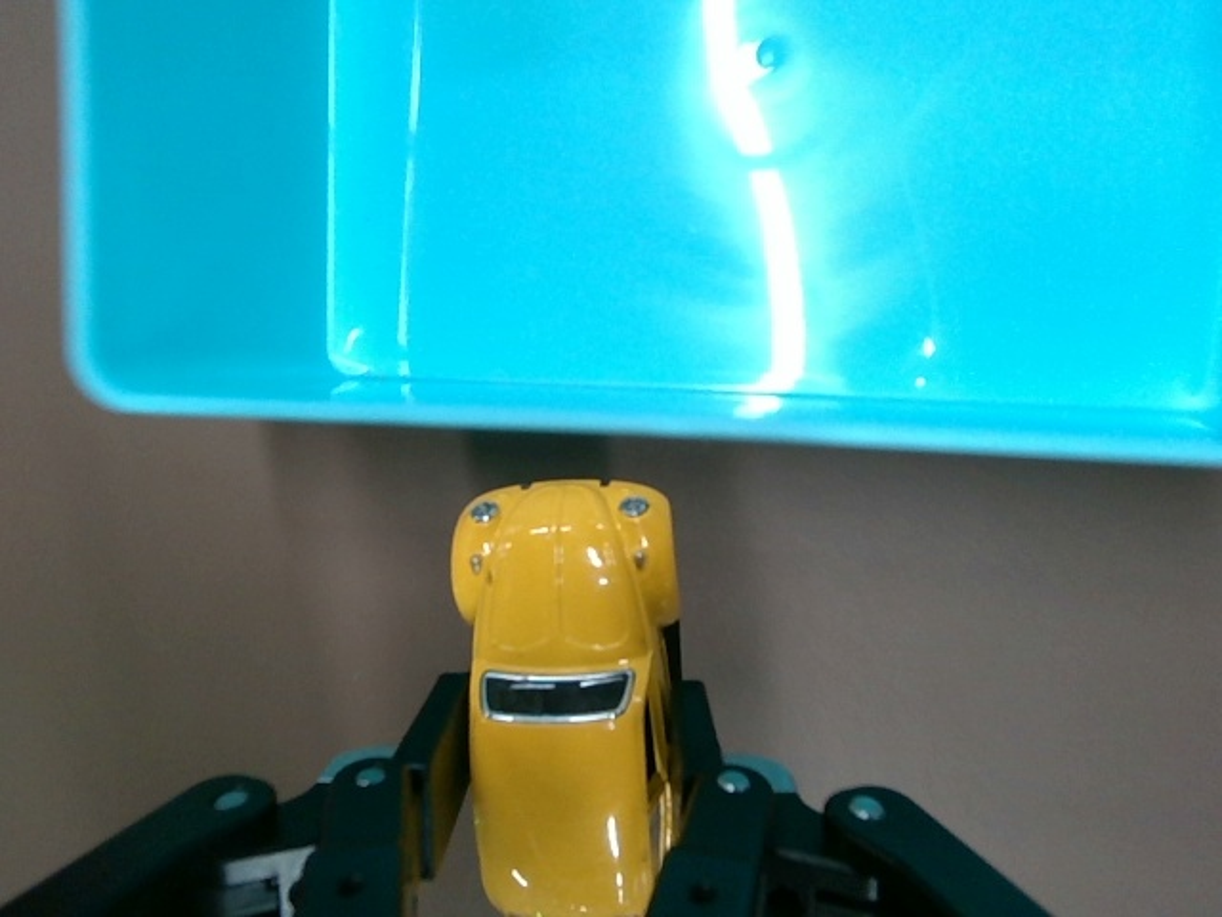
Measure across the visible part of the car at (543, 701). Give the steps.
Real size ≈ 4.0 cm
Opposite edges: (471, 708), (669, 691)
Size in pixels = √((669 - 471)² + (708 - 691)²) = 199 px
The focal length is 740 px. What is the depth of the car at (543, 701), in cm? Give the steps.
Distance from the camera = focal length · real size / size in pixels = 740 · 4.0 / 199 = 14.9 cm
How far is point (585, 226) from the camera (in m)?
0.256
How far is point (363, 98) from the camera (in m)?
0.257
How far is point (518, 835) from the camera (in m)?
0.139
